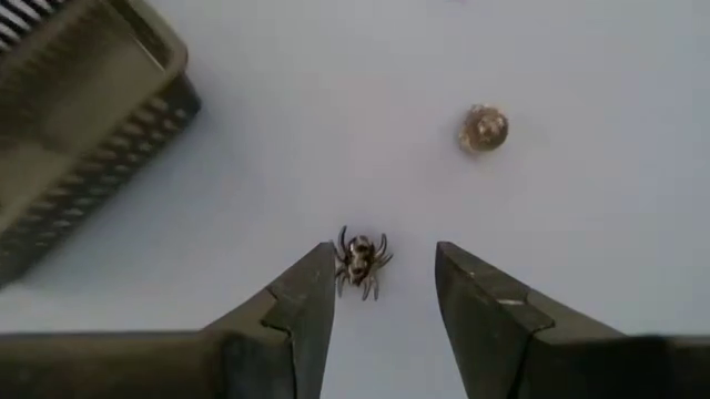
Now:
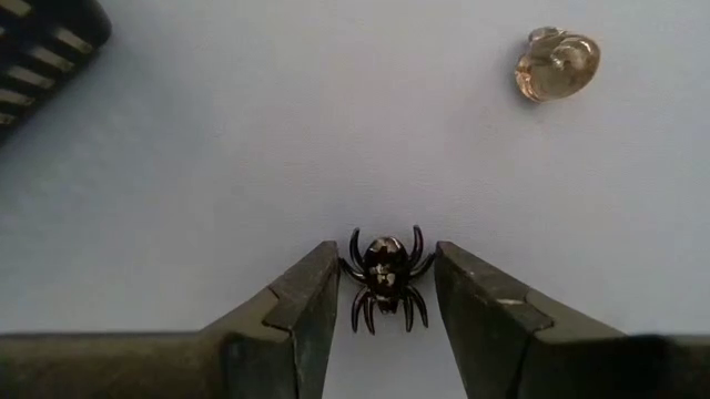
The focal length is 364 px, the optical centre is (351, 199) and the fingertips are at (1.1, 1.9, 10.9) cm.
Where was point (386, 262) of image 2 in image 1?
[361, 252]
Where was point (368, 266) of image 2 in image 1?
[349, 253]
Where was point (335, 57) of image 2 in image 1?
[343, 120]
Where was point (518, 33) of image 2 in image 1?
[462, 106]
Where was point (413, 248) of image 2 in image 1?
[380, 245]
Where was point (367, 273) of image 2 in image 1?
[347, 257]
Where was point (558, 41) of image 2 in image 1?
[481, 116]
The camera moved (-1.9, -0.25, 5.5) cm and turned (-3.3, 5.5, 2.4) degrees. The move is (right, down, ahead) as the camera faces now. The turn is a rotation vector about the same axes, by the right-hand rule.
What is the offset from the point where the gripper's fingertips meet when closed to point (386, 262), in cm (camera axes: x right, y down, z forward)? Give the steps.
Same point in image 1: (361, 252)
Lens distortion: small
With the camera's turn undone = (361, 252) rotated by (3.3, -5.5, -2.4) degrees = (328, 231)
Disparity in x = 328 − 386 = -58 px
Pixels from centre = 328 − 351 = -23 px
Depth = (focal length × move right − pixels from centre × move ahead) ÷ disparity = (364 × (-1.9) − (-23) × 5.5) ÷ (-58) = (-691.6 − (-126.5)) ÷ (-58) = -565.1 ÷ (-58) = 9.7 cm
Right of the camera = (x − centre x) × depth ÷ focal length = (386 − 351) × 9.7 ÷ 364 = 0.9 cm
Down from the camera = (y − centre y) × depth ÷ focal length = (262 − 199) × 9.7 ÷ 364 = 1.7 cm
Offset = (right, down, depth) − fingertips = (0.9, 1.7, 9.7) − (1.1, 1.9, 10.9) = (-0.2, -0.2, -1.2) cm
If I closed now, would that point be between the fingertips? yes
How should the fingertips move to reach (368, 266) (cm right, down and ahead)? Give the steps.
Same point in image 1: (349, 253)
Lens distortion: small
With the camera's turn undone = (349, 253) rotated by (3.3, -5.5, -2.4) degrees = (316, 233)
Disparity in x = 316 − 368 = -52 px
Pixels from centre = 316 − 351 = -35 px
Depth = (focal length × move right − pixels from centre × move ahead) ÷ disparity = (364 × (-1.9) − (-35) × 5.5) ÷ (-52) = (-691.6 − (-192.5)) ÷ (-52) = -499.1 ÷ (-52) = 9.6 cm
Right of the camera = (x − centre x) × depth ÷ focal length = (368 − 351) × 9.6 ÷ 364 = 0.4 cm
Down from the camera = (y − centre y) × depth ÷ focal length = (266 − 199) × 9.6 ÷ 364 = 1.8 cm
Offset = (right, down, depth) − fingertips = (0.4, 1.8, 9.6) − (1.1, 1.9, 10.9) = (-0.7, -0.1, -1.3) cm
If I closed now, would that point be between the fingertips? yes
